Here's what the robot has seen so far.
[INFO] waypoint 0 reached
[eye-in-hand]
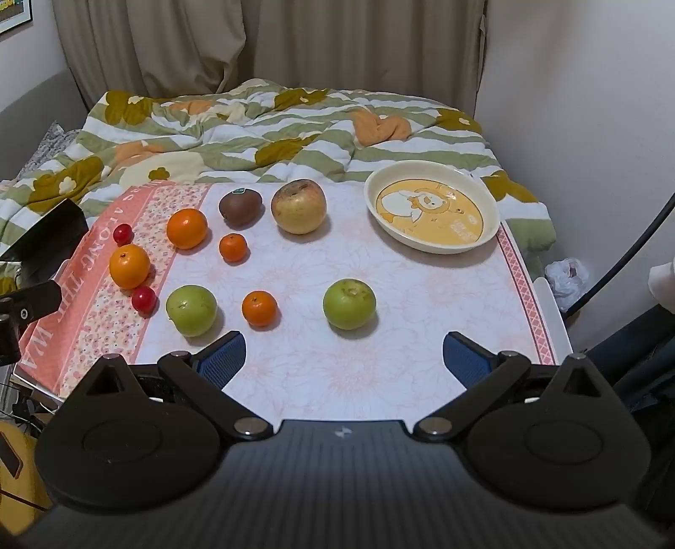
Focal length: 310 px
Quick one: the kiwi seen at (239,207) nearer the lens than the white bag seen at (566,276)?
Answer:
Yes.
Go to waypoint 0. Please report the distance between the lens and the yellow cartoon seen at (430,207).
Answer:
Approximately 0.458m.
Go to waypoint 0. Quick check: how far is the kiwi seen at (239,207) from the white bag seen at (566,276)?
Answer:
Approximately 0.834m.
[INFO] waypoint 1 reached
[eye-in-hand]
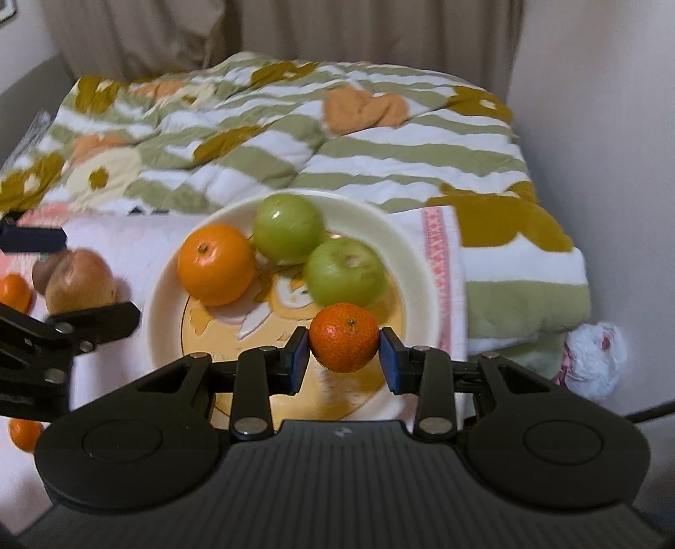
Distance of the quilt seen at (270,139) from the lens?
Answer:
Approximately 0.613m.
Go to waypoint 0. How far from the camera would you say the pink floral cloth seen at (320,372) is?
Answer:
Approximately 0.296m.
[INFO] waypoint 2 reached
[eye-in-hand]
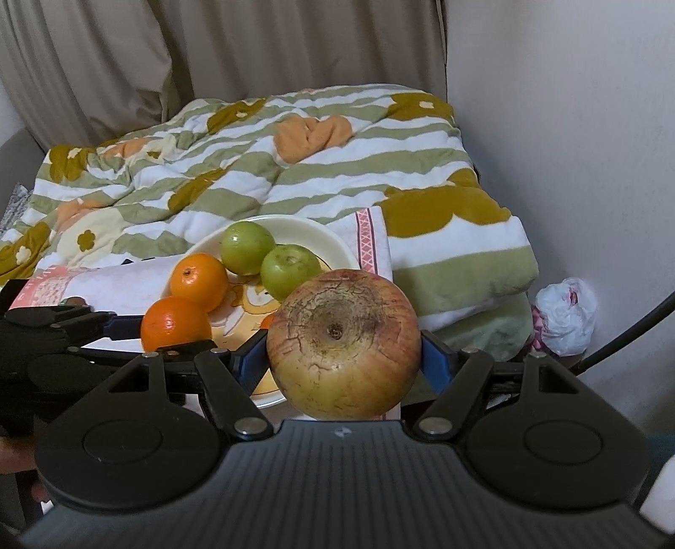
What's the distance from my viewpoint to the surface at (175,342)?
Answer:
Approximately 0.191m.
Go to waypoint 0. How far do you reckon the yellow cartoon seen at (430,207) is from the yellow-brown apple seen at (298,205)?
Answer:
Approximately 0.202m.
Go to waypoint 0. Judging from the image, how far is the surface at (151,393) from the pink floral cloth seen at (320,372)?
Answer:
Approximately 0.231m.
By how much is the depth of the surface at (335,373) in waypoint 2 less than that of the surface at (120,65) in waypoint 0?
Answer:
0.980m.
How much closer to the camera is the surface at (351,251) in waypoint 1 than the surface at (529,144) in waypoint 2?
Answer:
0.449m.
